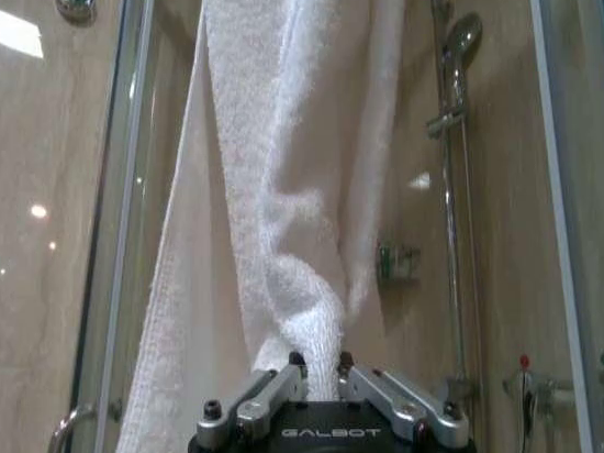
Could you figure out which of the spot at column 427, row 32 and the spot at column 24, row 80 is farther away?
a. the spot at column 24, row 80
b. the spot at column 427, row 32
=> b
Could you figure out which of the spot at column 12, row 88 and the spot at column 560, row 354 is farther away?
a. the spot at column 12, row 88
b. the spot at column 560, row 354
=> a
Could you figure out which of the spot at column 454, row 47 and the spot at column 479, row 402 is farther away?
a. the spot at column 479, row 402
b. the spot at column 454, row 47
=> b
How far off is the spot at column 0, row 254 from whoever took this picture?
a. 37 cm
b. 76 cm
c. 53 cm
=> b
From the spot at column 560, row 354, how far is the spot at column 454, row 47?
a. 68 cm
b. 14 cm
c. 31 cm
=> a
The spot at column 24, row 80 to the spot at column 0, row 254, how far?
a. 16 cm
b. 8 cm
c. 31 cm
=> c
